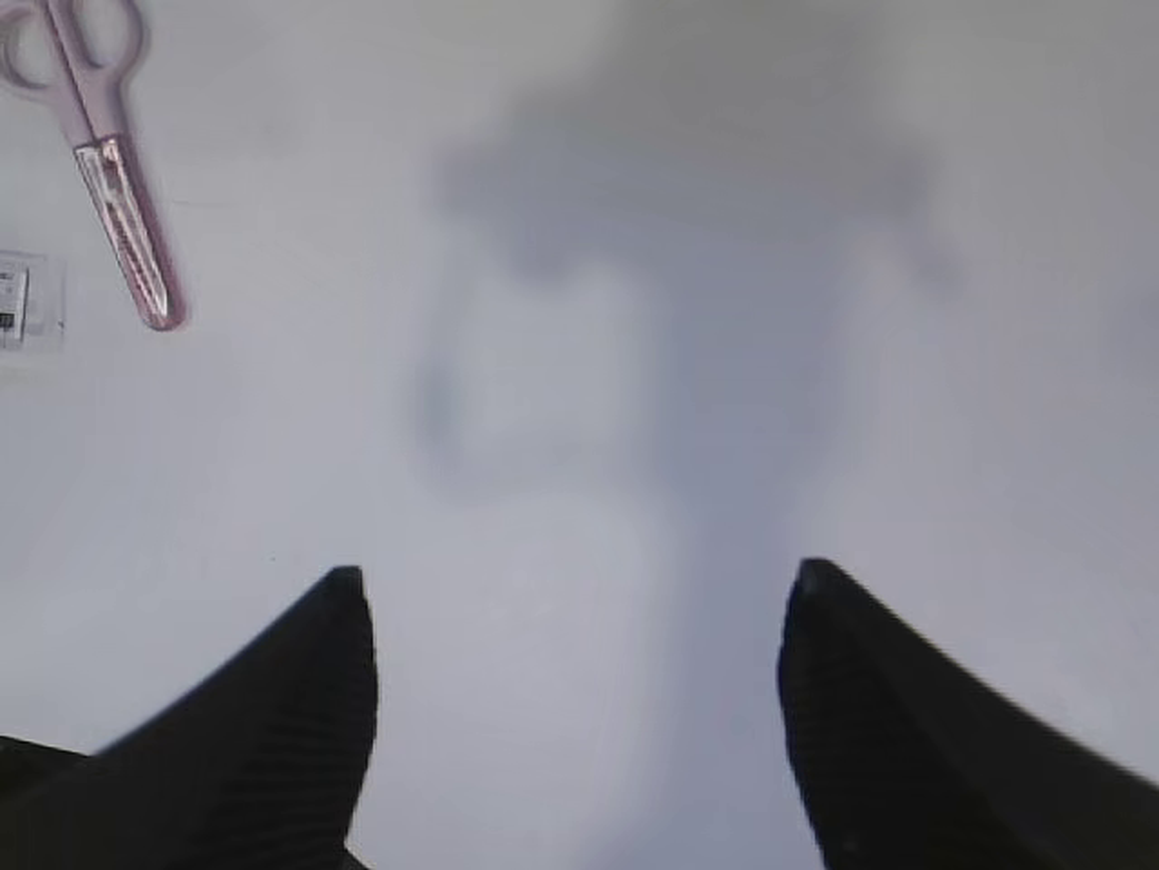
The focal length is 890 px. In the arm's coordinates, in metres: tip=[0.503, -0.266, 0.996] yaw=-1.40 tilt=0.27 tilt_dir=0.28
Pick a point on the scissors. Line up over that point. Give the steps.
Scissors: at (82, 91)
Where the gripper would land: (581, 384)
Gap right in the picture ≈ -0.174 m
Gap up in the picture ≈ 0.103 m
Picture right, in the arm's axes = (cos(yaw), sin(yaw)) = (cos(-1.40), sin(-1.40)) = (0.170, -0.985)
Picture up, in the arm's axes = (-sin(yaw), cos(yaw)) = (0.985, 0.170)
Move = gap right × picture right + gap up × picture up = -0.174 × (0.170, -0.985) + 0.103 × (0.985, 0.170) = (0.072, 0.189) m
Target = tip + move = (0.503, -0.266) + (0.072, 0.189) = (0.575, -0.077) m
Length of the move = √(0.072² + 0.189²) = 0.202 m
Lined up already (within 0.02 m)? 0.202 ≥ 0.02, so no
